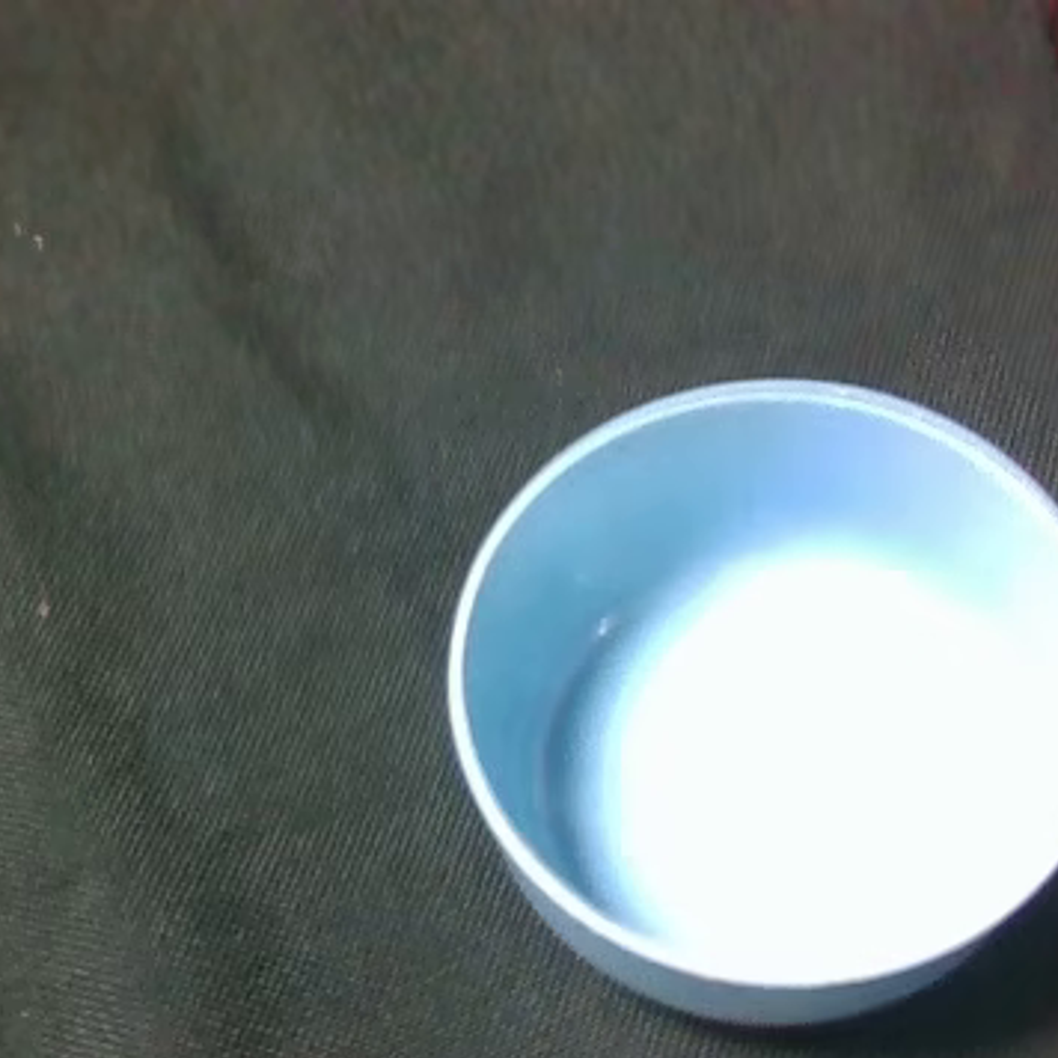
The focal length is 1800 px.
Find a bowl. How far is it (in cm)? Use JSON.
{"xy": [789, 699], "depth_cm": 36.7}
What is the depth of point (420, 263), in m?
0.43
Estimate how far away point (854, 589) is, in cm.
37.0
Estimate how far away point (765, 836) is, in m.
0.36
